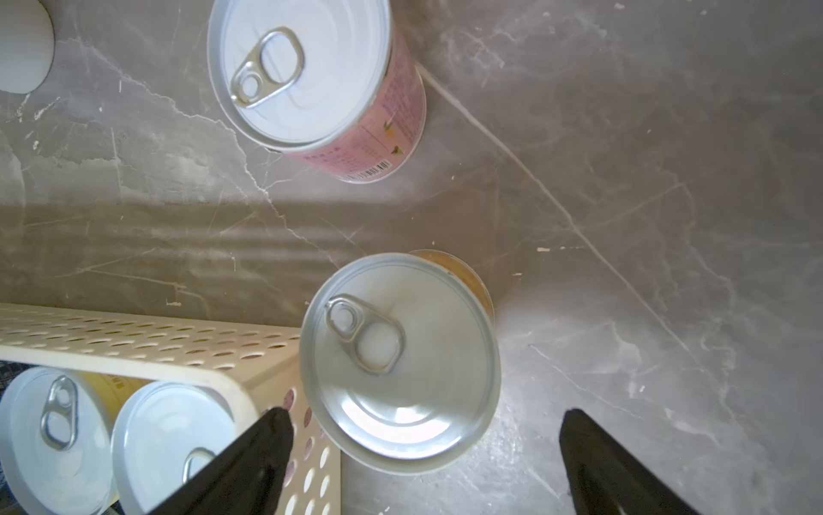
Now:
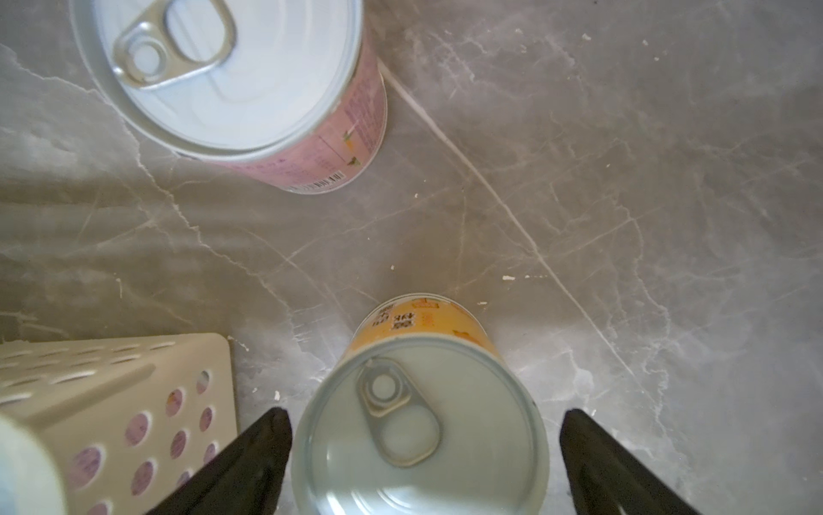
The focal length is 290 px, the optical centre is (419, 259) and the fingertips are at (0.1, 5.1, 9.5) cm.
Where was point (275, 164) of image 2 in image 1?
[332, 152]
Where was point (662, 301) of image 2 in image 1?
[722, 271]
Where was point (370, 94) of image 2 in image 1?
[403, 90]
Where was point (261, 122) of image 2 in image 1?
[321, 120]
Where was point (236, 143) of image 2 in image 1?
[305, 137]
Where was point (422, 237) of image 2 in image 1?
[459, 214]
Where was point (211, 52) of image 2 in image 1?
[289, 74]
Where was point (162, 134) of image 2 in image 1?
[258, 137]
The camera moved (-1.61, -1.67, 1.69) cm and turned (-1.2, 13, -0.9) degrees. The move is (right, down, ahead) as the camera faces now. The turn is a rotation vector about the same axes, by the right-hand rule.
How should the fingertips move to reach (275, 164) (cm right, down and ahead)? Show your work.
Match in image 1: (332, 152)
Lens distortion: small
With the camera's turn undone = (332, 152) rotated by (1.2, -13, 0.9) degrees = (254, 132)
Disparity in y = 132 - 164 = -32 px
Pixels from centre = 132 - 259 = -127 px
Depth = (focal length · move down - pixels from centre · move ahead) / disparity = (290 · (-1.67) - (-127) · 1.69) / (-32) = (-484.3 - (-214.63)) / (-32) = -269.67 / (-32) = 8.4 cm
Right of the camera ≈ -4.2 cm
Down from the camera ≈ -2.6 cm
From the fingertips = (right, down, depth) - fingertips = (-4.2, -2.6, 8.4) - (0.1, 5.1, 9.5) = (-4.3, -7.7, -1.1) cm
Between the fingers? no
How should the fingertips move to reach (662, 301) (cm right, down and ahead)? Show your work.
Match in image 1: (722, 271)
Lens distortion: small
With the camera's turn undone = (722, 271) rotated by (1.2, -13, 0.9) degrees = (609, 267)
Disparity in x = 609 - 662 = -53 px
Pixels from centre = 609 - 419 = 190 px
Depth = (focal length · move right - pixels from centre · move ahead) / disparity = (290 · (-1.61) - 190 · 1.69) / (-53) = (-466.9 - 321.1) / (-53) = -788 / (-53) = 14.9 cm
Right of the camera ≈ 12.5 cm
Down from the camera ≈ 2.0 cm
From the fingertips = (right, down, depth) - fingertips = (12.5, 2.0, 14.9) - (0.1, 5.1, 9.5) = (12.4, -3.1, 5.4) cm
Between the fingers? no
